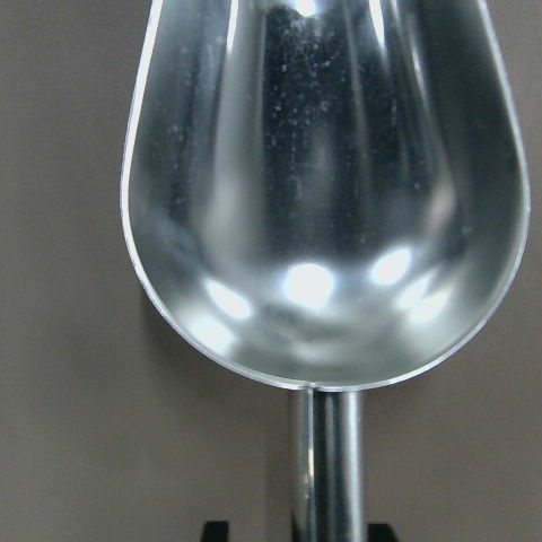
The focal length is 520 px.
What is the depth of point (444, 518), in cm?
17.5
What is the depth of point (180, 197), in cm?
15.0
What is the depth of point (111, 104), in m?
0.167
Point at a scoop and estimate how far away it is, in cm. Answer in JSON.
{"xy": [325, 200], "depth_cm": 15.7}
